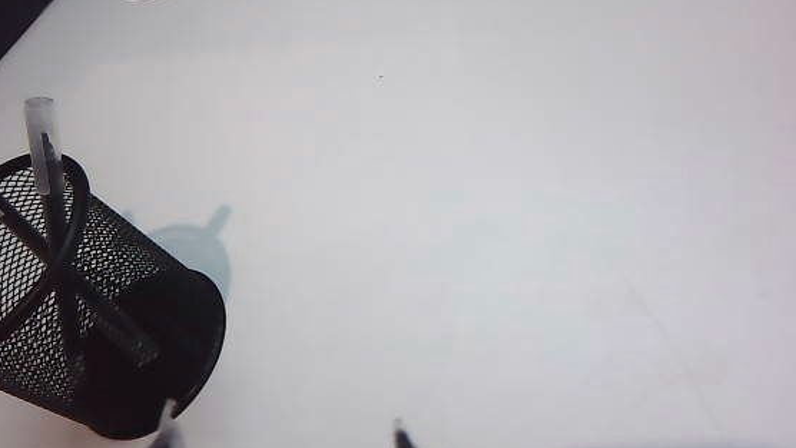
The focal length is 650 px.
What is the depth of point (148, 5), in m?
0.523
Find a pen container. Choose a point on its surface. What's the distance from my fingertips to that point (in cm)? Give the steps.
Where the fingertips would meet: pixel (285, 441), depth ≈ 9.6 cm
Pen container: pixel (62, 365), depth ≈ 24.4 cm
Ahead = object depth - fingertip depth = 24.4 - 9.6 = 14.8 cm
Right of the fingertips ≈ -9.7 cm
Down from the fingertips ≈ 2.9 cm
Straight-line distance = √(ahead² + right² + down²) = √(14.8² + (-9.7)² + 2.9²) = 17.9 cm
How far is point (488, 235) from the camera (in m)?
0.270
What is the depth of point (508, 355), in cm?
23.7
